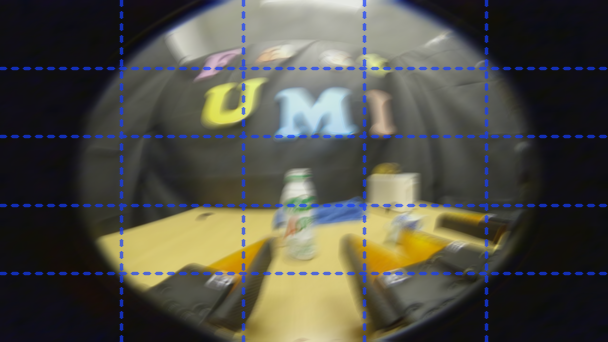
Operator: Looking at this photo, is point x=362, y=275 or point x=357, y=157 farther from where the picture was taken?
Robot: Point x=357, y=157
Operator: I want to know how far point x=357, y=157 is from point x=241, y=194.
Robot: 59.4cm
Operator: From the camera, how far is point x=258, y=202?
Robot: 67.5cm
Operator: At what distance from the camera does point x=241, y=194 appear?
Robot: 66.8cm
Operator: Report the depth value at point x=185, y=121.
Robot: 64.8cm
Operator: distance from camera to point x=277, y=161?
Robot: 66.7cm
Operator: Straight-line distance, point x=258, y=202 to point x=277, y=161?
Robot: 23.0cm
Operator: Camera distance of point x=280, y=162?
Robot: 66.8cm
